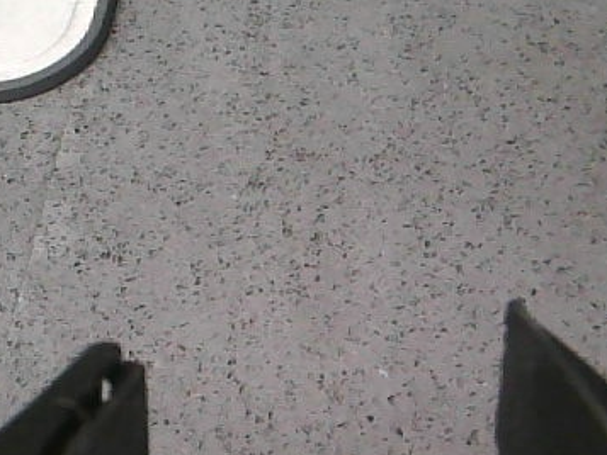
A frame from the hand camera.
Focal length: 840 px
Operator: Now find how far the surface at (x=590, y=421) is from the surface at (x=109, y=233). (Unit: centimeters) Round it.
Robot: 26 centimeters
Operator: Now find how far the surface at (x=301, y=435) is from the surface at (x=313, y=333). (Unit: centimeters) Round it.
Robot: 4 centimeters
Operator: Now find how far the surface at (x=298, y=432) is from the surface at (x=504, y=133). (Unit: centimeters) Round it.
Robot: 15 centimeters
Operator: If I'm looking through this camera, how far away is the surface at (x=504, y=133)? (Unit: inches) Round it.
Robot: 13 inches
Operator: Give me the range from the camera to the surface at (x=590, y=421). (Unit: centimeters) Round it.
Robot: 9 centimeters
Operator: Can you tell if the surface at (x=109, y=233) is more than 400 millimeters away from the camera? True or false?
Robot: false
